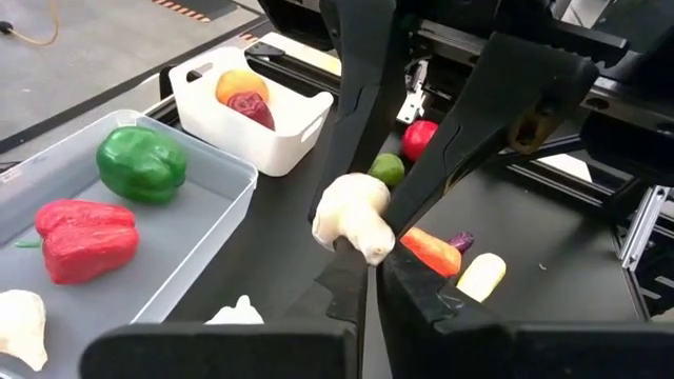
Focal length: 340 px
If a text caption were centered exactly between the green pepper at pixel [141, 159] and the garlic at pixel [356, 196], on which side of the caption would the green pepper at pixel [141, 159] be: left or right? left
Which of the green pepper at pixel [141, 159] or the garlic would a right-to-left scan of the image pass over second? the green pepper
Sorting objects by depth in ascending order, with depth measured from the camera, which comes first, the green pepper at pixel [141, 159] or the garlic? the garlic
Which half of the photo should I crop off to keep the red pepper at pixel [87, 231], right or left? right
